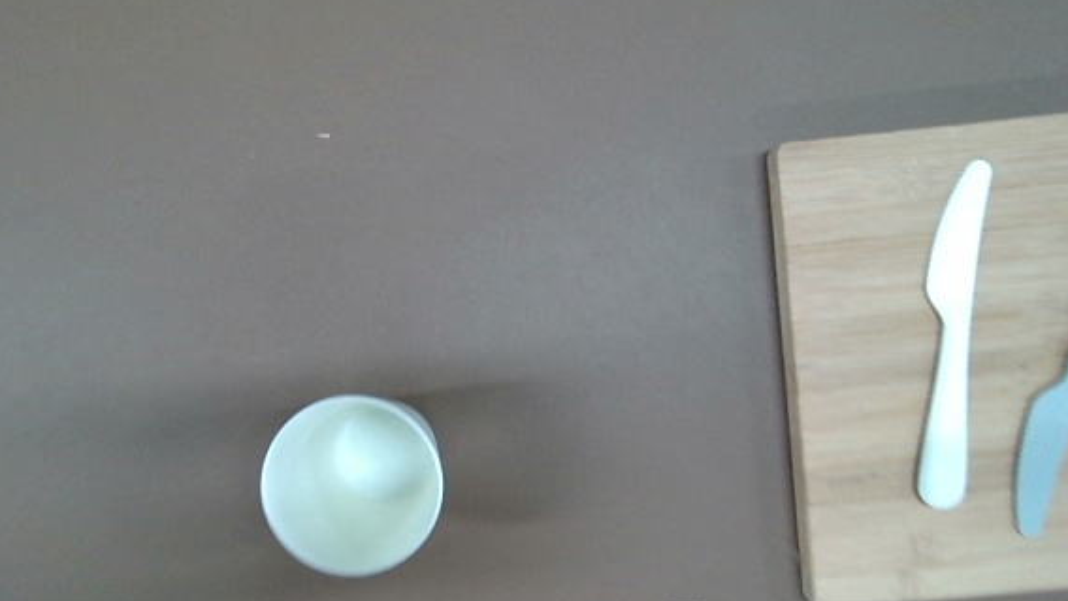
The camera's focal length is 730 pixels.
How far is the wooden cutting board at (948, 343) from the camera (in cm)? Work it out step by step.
Physical size ≈ 23.8 cm
Endpoints: (930, 129), (970, 597)
Size in the image = √((970 - 930)² + (597 - 129)²) = 470 px
Depth = focal length × physical size / size in the image = 730 × 23.8 / 470 = 37.0 cm
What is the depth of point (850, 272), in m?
0.363
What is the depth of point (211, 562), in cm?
38.8
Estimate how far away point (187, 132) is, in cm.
38.1
